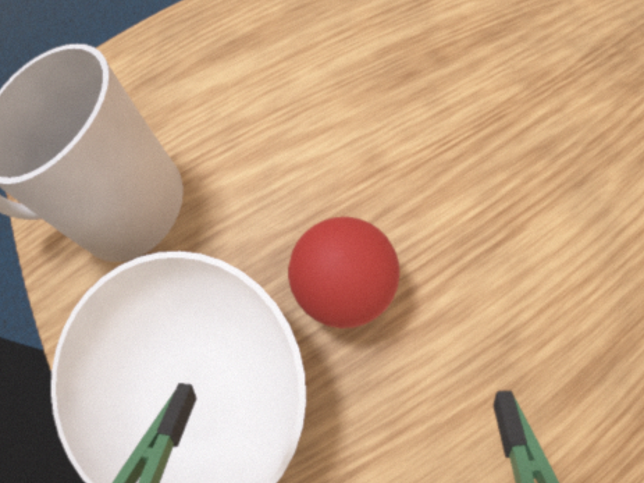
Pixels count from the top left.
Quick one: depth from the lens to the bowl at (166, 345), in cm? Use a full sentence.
From the viewpoint of this photo, the bowl at (166, 345) is 25.0 centimeters away.
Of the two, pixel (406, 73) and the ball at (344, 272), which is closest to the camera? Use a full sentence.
Of pixel (406, 73) and the ball at (344, 272), nearest the camera position is the ball at (344, 272).
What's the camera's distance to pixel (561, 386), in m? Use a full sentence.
Pixel (561, 386) appears at a camera distance of 0.224 meters.
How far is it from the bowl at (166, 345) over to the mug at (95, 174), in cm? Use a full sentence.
Measured point to point, the bowl at (166, 345) and the mug at (95, 174) are 10.6 centimeters apart.
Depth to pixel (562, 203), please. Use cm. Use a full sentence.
The range from the camera to pixel (562, 203) is 26.3 centimeters.
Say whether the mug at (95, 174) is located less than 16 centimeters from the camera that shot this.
No.
